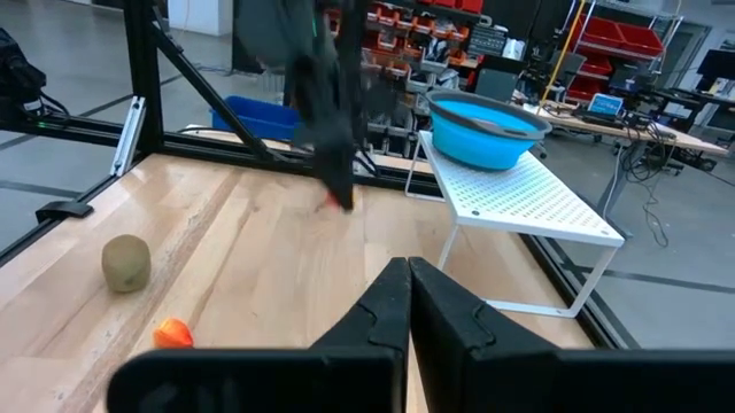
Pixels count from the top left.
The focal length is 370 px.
### Who's farther from the camera here, the point at (598, 129) or the point at (80, 241)? Answer in a sentence.
Comparing the point at (598, 129) with the point at (80, 241), the object at greater depth is the point at (598, 129).

### What depth does the camera see the point at (195, 266) at? Measure in meters. Answer in a sentence.
The point at (195, 266) lies at roughly 0.47m from the camera.

### Of the point at (83, 113) and the point at (465, 196), which sits deeper in the scene? Answer in a sentence.
Comparing the point at (83, 113) with the point at (465, 196), the object at greater depth is the point at (83, 113).

### At what distance from the camera does the point at (434, 54) appear? Measure in meters. Answer in a sentence.
The distance between the lens and the point at (434, 54) is 2.15m.

### is the camera less than 1m away from the point at (695, 273)
Return a boolean.
False

### If I drew a straight line from the point at (80, 241) to the point at (465, 196), how long would it be? Measure in meters. Answer in a sentence.
Between the point at (80, 241) and the point at (465, 196), the distance is 0.50m.

